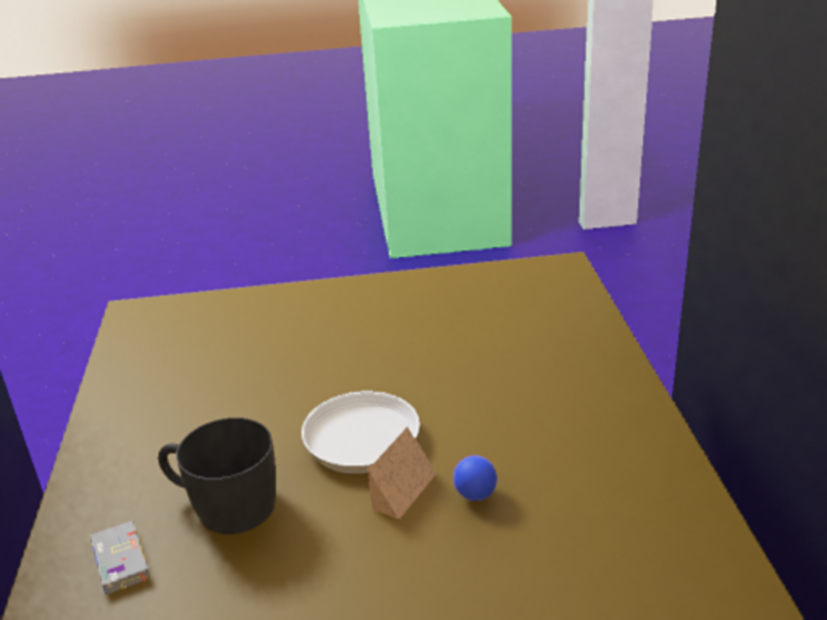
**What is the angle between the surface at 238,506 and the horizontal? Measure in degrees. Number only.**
85

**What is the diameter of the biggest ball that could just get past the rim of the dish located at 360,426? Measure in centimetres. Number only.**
12.2

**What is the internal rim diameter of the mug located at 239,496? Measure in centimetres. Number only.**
8.8

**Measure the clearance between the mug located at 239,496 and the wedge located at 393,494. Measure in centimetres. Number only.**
9.1

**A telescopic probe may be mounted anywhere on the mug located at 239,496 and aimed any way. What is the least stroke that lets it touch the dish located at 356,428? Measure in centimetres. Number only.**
4.8

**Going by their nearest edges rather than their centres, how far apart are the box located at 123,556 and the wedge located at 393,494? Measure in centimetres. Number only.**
21.4

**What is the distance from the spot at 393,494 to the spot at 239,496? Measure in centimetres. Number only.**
14.6

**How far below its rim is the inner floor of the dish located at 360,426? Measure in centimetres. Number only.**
1.5

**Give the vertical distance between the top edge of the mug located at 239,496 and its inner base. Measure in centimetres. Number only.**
7.2

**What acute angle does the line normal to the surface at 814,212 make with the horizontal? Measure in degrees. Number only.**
0

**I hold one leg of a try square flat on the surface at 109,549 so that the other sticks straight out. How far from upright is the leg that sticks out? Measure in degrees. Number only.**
0

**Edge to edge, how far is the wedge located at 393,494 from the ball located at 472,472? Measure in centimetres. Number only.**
3.3

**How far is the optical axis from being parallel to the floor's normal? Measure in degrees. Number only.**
59

